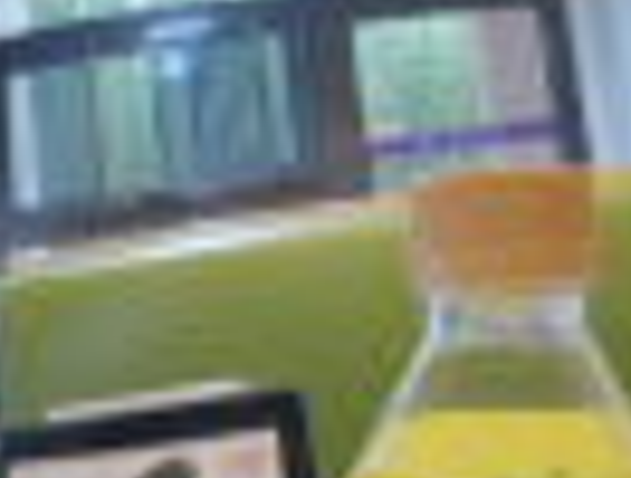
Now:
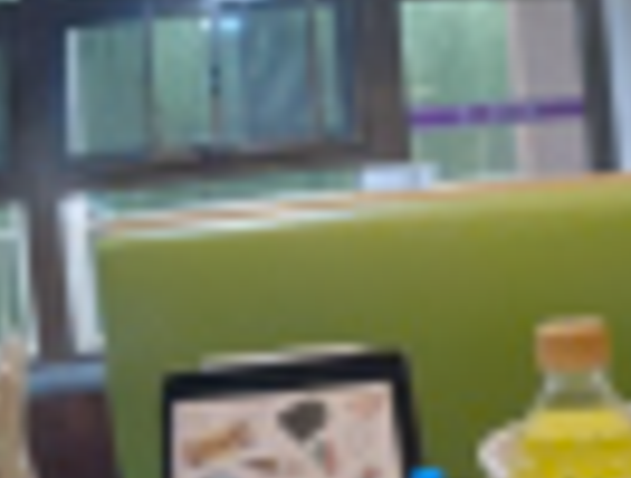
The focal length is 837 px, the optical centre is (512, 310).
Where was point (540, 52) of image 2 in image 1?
[504, 72]
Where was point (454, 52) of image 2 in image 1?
[419, 84]
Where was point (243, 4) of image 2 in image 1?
[186, 39]
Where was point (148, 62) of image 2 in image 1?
[91, 106]
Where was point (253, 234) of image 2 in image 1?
[161, 265]
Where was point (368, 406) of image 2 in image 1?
[250, 464]
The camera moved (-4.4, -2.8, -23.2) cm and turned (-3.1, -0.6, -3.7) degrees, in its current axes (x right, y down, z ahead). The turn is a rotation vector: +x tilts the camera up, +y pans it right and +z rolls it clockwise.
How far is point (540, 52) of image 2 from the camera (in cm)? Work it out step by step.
Same point in image 1: (504, 72)
Lens distortion: too large to triangulate
Depth: about 334.9 cm
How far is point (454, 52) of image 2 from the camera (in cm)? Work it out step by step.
Same point in image 1: (419, 84)
Lens distortion: too large to triangulate
Depth: about 324.4 cm
